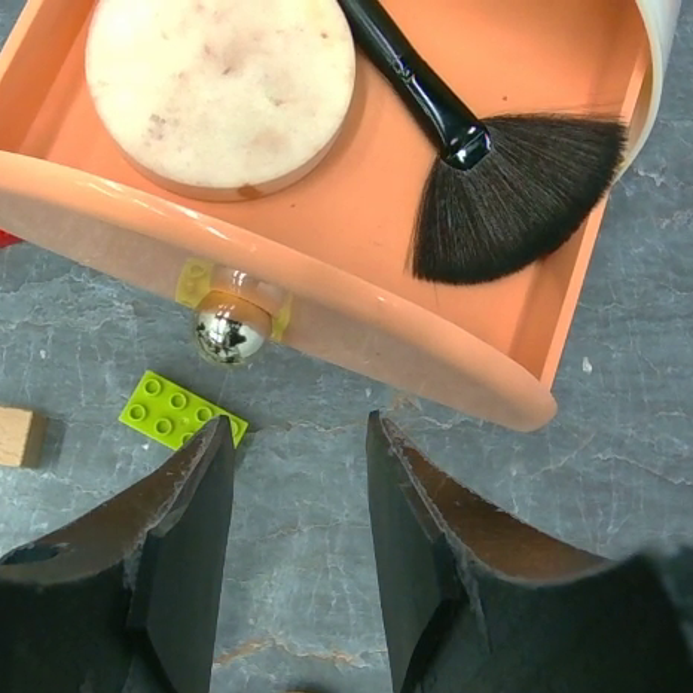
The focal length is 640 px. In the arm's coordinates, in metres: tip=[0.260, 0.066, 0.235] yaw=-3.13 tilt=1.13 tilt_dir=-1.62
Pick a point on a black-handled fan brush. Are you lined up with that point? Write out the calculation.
Black-handled fan brush: pixel (512, 195)
Spot straight below the gripper: (256, 480)
Gap right in the picture ≈ 0.075 m
Gap up in the picture ≈ 0.083 m
Picture right, in the arm's axes = (cos(yaw), sin(yaw)) = (cos(-3.13), sin(-3.13)) = (-1.000, -0.012)
Picture up, in the arm's axes = (-sin(yaw), cos(yaw)) = (0.012, -1.000)
Move = gap right × picture right + gap up × picture up = 0.075 × (-1.000, -0.012) + 0.083 × (0.012, -1.000) = (-0.074, -0.084) m
New position = tip + move = (0.260, 0.066) + (-0.074, -0.084) = (0.186, -0.018) m
Length of the move = √((-0.074)² + (-0.084)²) = 0.112 m
Lined up (within 0.02 m)? 0.112 ≥ 0.02, so no
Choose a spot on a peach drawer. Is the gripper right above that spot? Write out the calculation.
Peach drawer: pixel (274, 284)
Spot straight below the gripper: (256, 480)
Gap right in the picture ≈ -0.007 m, ignoring height (the point only appears right of the landing spot because of the viewpoint)
Gap up in the picture ≈ 0.033 m
Picture right, in the arm's axes = (cos(yaw), sin(yaw)) = (cos(-3.13), sin(-3.13)) = (-1.000, -0.012)
Picture up, in the arm's axes = (-sin(yaw), cos(yaw)) = (0.012, -1.000)
Move = gap right × picture right + gap up × picture up = -0.007 × (-1.000, -0.012) + 0.033 × (0.012, -1.000) = (0.007, -0.033) m
New position = tip + move = (0.260, 0.066) + (0.007, -0.033) = (0.267, 0.033) m
Length of the move = √(0.007² + (-0.033)²) = 0.034 m
Lined up (within 0.02 m)? 0.034 ≥ 0.02, so no
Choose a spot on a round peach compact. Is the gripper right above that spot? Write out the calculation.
Round peach compact: pixel (219, 82)
Spot straight below the gripper: (256, 480)
Gap right in the picture ≈ -0.023 m
Gap up in the picture ≈ 0.118 m
Picture right, in the arm's axes = (cos(yaw), sin(yaw)) = (cos(-3.13), sin(-3.13)) = (-1.000, -0.012)
Picture up, in the arm's axes = (-sin(yaw), cos(yaw)) = (0.012, -1.000)
Move = gap right × picture right + gap up × picture up = -0.023 × (-1.000, -0.012) + 0.118 × (0.012, -1.000) = (0.024, -0.118) m
New position = tip + move = (0.260, 0.066) + (0.024, -0.118) = (0.284, -0.052) m
Length of the move = √(0.024² + (-0.118)²) = 0.120 m
Lined up (within 0.02 m)? 0.120 ≥ 0.02, so no
